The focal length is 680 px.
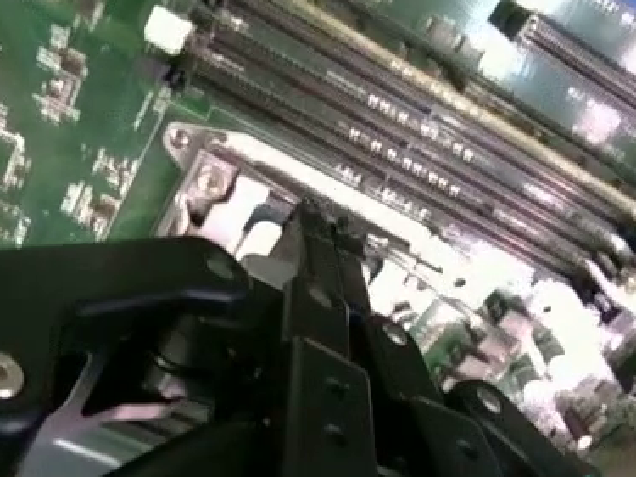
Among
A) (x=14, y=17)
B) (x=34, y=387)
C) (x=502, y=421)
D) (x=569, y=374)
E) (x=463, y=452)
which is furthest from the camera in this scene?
(x=569, y=374)

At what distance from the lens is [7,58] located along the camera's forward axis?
0.169 metres

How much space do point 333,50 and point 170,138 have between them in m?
0.048

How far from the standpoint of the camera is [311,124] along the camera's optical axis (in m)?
0.180

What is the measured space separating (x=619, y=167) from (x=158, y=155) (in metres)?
0.127

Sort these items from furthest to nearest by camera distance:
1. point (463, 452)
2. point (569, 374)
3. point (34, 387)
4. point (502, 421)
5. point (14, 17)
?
1. point (569, 374)
2. point (14, 17)
3. point (502, 421)
4. point (463, 452)
5. point (34, 387)

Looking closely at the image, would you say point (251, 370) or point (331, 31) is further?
point (331, 31)

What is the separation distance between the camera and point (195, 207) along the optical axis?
189 millimetres

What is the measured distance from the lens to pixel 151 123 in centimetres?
18.0

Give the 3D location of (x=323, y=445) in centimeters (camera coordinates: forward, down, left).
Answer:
(7.8, 2.4, -0.1)

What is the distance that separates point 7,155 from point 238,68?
69 millimetres

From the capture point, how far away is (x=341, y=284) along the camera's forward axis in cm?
13.2

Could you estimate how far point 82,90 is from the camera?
17.4 cm

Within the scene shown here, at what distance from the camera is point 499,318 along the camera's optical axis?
0.213 meters

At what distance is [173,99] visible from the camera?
0.581 feet

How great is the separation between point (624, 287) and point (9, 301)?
0.171 m

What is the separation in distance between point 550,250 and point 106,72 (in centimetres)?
13.5

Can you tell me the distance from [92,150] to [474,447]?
5.24 inches

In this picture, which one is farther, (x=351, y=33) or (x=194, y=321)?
(x=351, y=33)

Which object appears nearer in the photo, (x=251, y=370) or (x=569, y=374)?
(x=251, y=370)

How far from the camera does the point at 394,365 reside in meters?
0.113

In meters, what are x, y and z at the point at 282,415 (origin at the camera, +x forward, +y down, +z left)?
(0.082, 0.022, 0.004)

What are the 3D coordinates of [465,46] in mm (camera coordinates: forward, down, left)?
(175, -47, -36)
